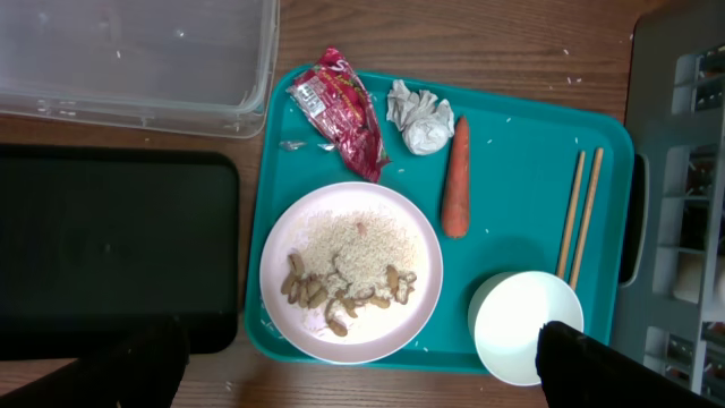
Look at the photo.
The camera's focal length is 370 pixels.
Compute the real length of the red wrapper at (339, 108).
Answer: 11.8 centimeters.
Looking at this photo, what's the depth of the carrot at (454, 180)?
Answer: 38.5 centimeters.
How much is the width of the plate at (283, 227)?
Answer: 18.7 centimeters.
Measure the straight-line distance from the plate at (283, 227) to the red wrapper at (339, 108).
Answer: 13.2 centimeters.
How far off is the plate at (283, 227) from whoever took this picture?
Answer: 36.8 centimeters.
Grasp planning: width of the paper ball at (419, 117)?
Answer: 7.3 centimeters.
